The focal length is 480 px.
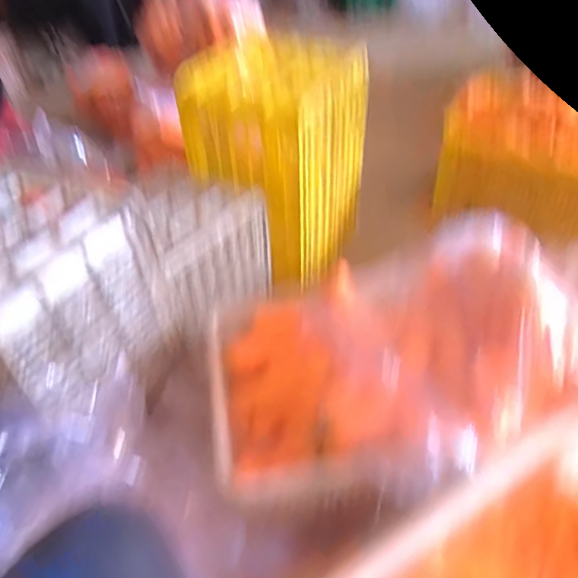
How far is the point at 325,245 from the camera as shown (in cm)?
128.9

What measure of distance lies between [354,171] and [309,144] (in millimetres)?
283

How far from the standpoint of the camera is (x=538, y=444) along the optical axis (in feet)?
2.018

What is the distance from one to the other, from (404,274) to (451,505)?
371 millimetres

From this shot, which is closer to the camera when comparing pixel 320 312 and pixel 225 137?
pixel 320 312

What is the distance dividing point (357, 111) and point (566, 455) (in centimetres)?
87.6

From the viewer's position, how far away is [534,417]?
2.015 ft

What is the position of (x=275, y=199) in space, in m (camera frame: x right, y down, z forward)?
(-0.031, -0.210, 1.137)

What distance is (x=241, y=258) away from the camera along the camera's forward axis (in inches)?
41.36

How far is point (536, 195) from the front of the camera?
1.294 meters

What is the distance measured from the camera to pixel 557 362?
23.87 inches

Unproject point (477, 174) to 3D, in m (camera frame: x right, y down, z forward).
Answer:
(0.527, -0.319, 1.350)

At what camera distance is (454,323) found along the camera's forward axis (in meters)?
0.714

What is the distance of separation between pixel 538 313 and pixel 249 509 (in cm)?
45.4

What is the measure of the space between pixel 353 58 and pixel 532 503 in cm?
90.5

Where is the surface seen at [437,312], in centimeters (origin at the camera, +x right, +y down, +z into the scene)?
(22.8, 3.6, 74.2)

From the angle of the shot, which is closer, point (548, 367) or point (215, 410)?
point (548, 367)

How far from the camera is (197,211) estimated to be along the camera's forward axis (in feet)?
3.100

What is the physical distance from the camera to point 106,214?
69.4cm

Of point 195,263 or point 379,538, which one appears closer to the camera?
point 379,538

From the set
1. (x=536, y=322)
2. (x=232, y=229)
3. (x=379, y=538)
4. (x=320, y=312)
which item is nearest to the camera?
(x=379, y=538)

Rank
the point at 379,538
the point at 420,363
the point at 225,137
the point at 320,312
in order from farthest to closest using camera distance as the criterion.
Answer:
1. the point at 225,137
2. the point at 320,312
3. the point at 420,363
4. the point at 379,538

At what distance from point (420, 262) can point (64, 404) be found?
582mm
